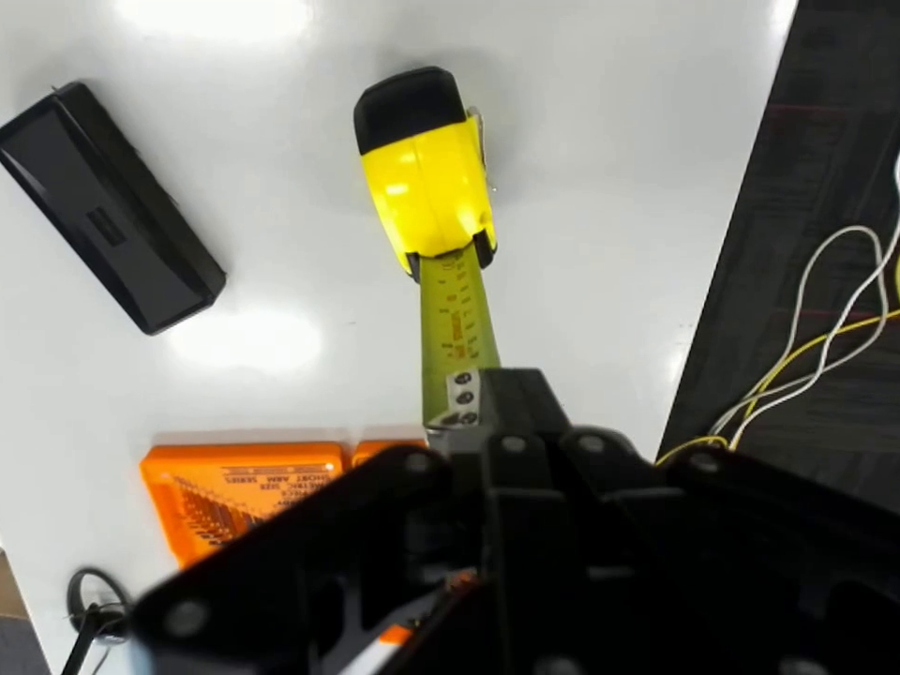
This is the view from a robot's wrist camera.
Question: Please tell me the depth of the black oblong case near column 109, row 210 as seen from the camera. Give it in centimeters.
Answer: Somewhere near 33.0 centimeters.

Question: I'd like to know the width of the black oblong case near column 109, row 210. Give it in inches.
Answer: About 2.1 inches, judging by the image.

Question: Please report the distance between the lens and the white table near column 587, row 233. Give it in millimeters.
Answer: The white table near column 587, row 233 sits about 353 millimeters away.

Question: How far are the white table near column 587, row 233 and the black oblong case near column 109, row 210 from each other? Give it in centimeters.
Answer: I'd say 23.7 centimeters.

